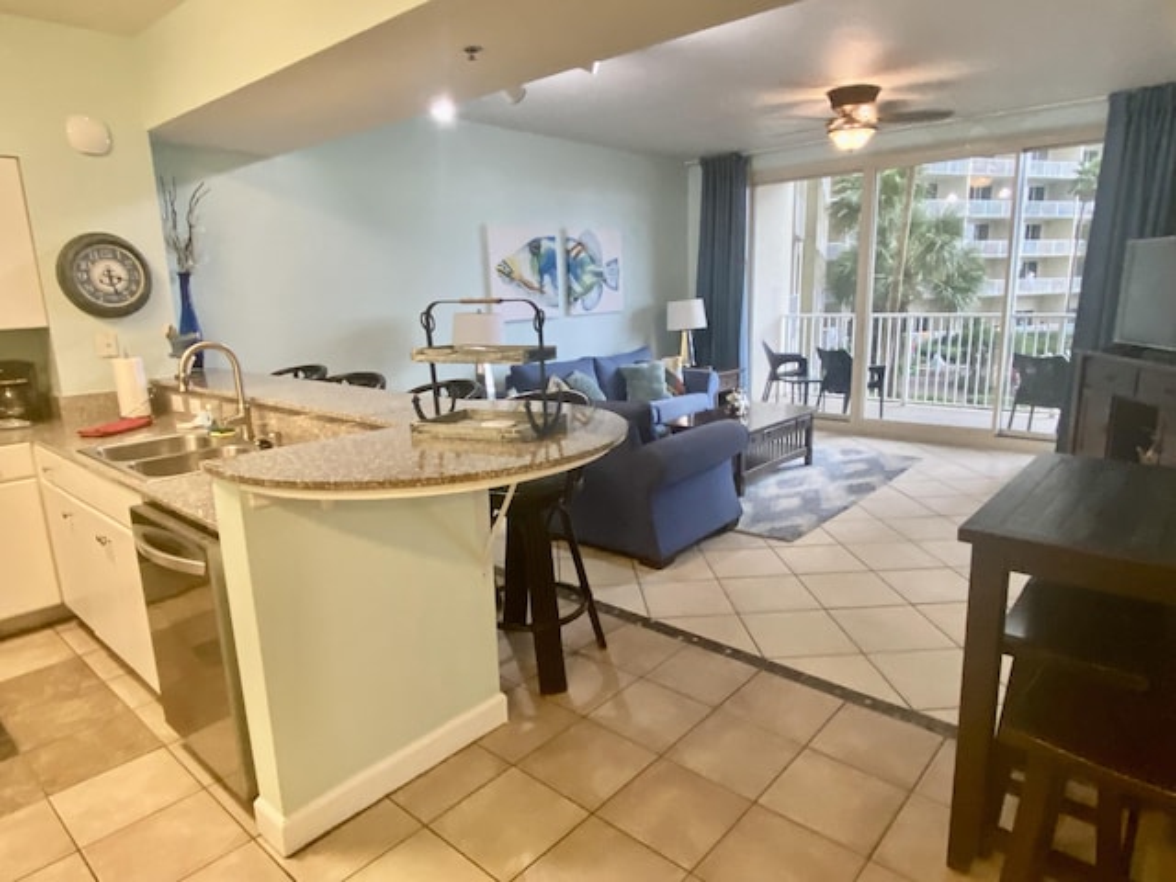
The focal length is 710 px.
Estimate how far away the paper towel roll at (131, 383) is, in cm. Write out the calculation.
Opposite edges: (126, 356), (137, 418)
Physical size ≈ 27.1 cm
Size in the image = √((137 − 126)² + (418 − 356)²) = 63 px
Depth = focal length × physical size / size in the image = 710 × 27.1 / 63 = 305.4 cm
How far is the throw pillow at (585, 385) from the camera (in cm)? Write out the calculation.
Opposite edges: (566, 377), (606, 400)
Physical size ≈ 33.5 cm
Size in the image = √((606 − 566)² + (400 − 377)²) = 46 px
Depth = focal length × physical size / size in the image = 710 × 33.5 / 46 = 517.1 cm
